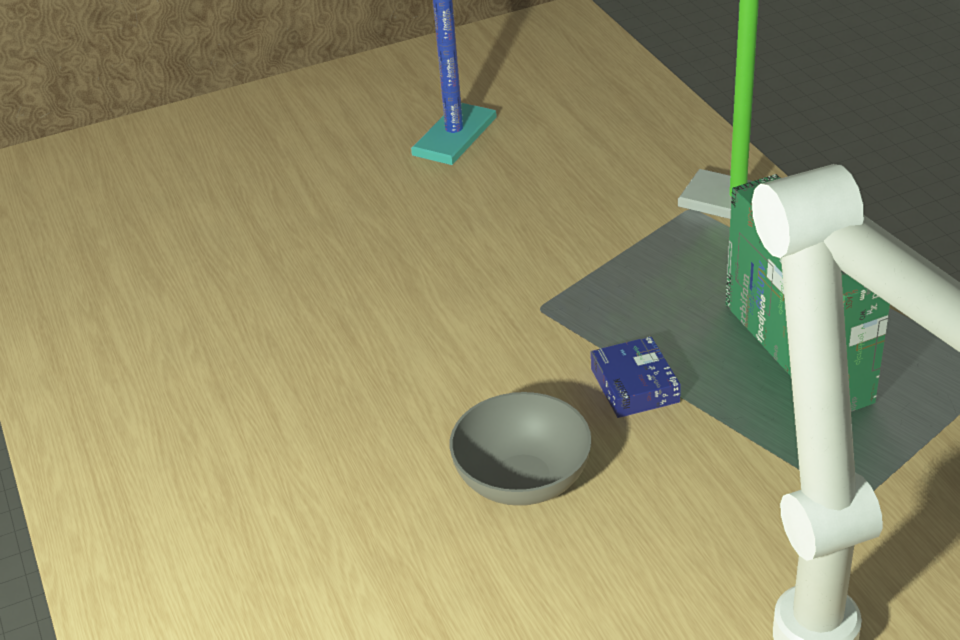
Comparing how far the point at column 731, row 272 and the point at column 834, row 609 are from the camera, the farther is the point at column 731, row 272.
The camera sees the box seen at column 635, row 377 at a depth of 5.0 feet.
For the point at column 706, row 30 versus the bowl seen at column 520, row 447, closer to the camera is the bowl seen at column 520, row 447.
